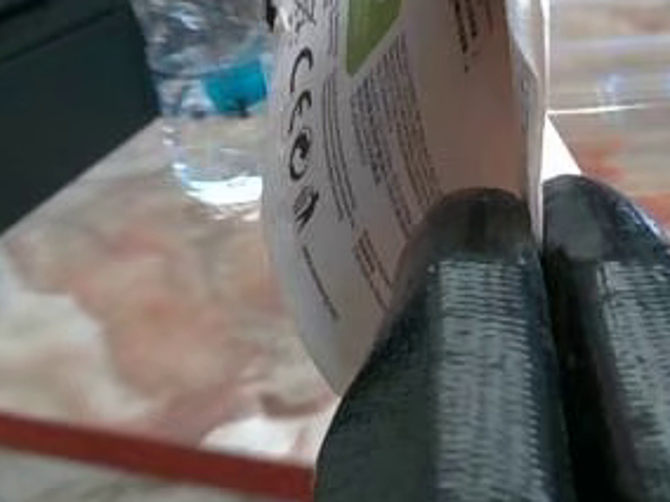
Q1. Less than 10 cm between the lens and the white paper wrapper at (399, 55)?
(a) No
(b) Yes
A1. a

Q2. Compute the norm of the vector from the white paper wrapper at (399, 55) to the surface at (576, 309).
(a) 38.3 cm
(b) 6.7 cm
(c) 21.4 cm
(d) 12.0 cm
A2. b

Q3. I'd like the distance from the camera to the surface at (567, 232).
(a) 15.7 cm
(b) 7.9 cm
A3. b

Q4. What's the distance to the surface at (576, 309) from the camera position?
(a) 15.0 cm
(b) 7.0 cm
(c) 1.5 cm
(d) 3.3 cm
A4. b

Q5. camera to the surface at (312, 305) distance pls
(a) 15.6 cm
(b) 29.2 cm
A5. a

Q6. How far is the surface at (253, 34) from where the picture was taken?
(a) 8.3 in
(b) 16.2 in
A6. b

